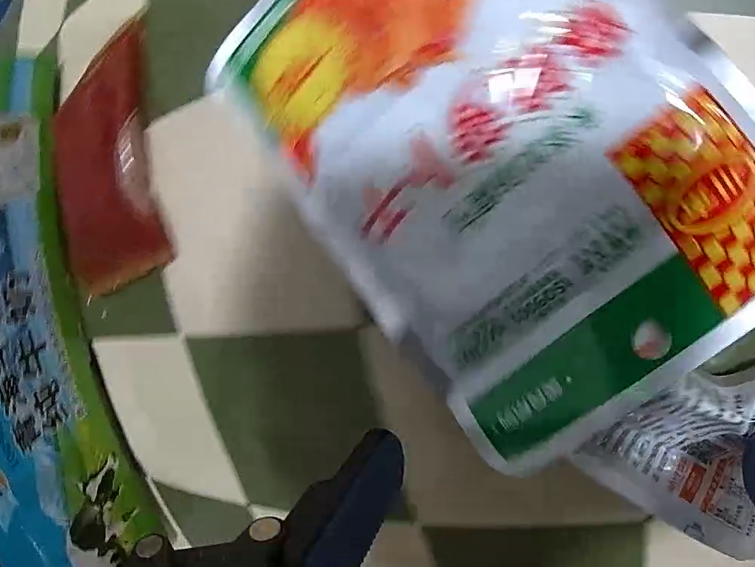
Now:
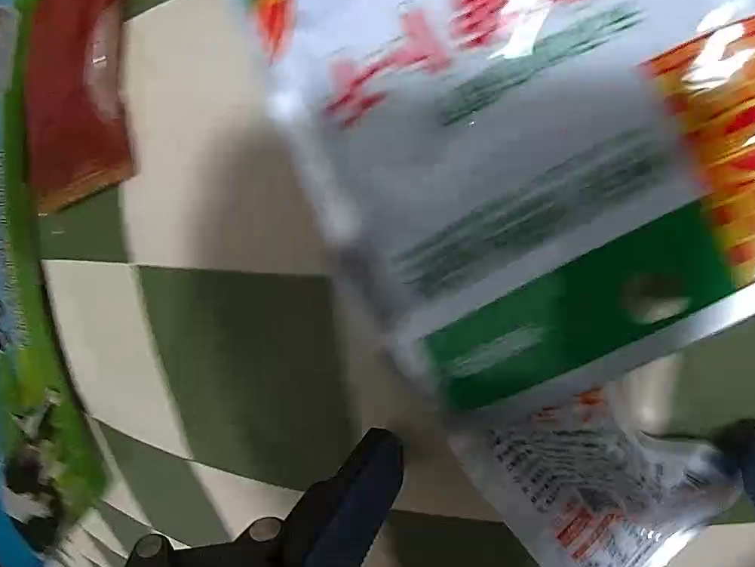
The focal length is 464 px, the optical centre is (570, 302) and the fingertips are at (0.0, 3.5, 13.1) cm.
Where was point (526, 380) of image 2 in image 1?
[562, 422]
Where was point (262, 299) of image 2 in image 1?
[307, 356]
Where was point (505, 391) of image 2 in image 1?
[547, 433]
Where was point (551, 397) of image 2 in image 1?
[590, 430]
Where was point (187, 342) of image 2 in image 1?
[238, 401]
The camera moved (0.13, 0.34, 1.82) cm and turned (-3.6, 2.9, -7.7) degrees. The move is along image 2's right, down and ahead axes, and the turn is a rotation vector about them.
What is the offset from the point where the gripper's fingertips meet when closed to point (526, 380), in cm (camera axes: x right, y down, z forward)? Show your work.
In image 1: (562, 422)
Lens distortion: too large to triangulate
Depth by eye ≈ 11.3 cm
Right of the camera = (x - centre x) * depth / focal length = (526 - 570) * 11.3 / 464 = -1.1 cm
Down from the camera = (y - centre y) * depth / focal length = (380 - 302) * 11.3 / 464 = 1.9 cm
From the fingertips = (right, down, depth) - fingertips = (-1.1, 1.9, 11.3) - (0.0, 3.5, 13.1) = (-1.1, -1.6, -1.8) cm
Would closing now pinch that exact spot? no
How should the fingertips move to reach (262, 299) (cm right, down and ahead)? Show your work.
In image 1: (307, 356)
Lens distortion: too large to triangulate
Depth by eye ≈ 11.3 cm
Right of the camera ≈ -8.9 cm
Down from the camera ≈ -0.1 cm
From the fingertips = (right, down, depth) - fingertips = (-8.9, -0.1, 11.3) - (0.0, 3.5, 13.1) = (-8.9, -3.6, -1.8) cm
Would closing now pinch that exact spot? no
